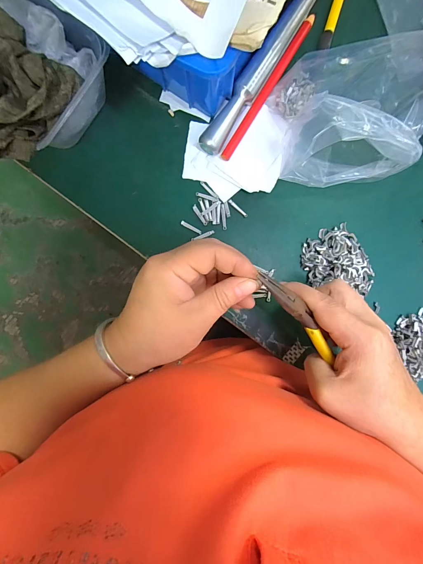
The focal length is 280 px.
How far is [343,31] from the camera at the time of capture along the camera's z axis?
0.913 ft

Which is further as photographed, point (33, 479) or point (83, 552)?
point (33, 479)

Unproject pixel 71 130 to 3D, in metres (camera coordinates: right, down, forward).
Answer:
(-0.126, -0.136, 0.257)

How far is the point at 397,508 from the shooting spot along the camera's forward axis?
15.6 centimetres

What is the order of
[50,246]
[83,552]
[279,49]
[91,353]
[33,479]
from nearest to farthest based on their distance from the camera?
[83,552], [33,479], [91,353], [279,49], [50,246]

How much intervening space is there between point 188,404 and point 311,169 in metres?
0.23

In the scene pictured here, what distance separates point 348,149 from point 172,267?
0.739 feet

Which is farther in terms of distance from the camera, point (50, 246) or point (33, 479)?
point (50, 246)

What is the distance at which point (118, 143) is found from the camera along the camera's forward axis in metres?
0.28

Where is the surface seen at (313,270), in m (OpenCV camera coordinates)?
(0.102, -0.012, 0.284)

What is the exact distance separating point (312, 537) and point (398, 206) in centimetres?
28.7

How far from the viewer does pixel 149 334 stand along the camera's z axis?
18.3 cm

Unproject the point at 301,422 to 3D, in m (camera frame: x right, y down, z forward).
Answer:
(0.060, 0.093, 0.189)

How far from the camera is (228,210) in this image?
11.12 inches

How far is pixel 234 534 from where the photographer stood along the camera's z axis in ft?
0.41

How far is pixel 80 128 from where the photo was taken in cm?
26.7

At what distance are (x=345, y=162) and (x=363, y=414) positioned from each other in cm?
22.8

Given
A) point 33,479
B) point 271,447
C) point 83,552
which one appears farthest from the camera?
point 271,447

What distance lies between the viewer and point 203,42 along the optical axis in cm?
18.8

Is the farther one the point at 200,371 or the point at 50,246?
the point at 50,246

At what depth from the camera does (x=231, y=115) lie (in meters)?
0.26

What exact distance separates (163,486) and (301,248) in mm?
230

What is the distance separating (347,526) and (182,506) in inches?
3.48
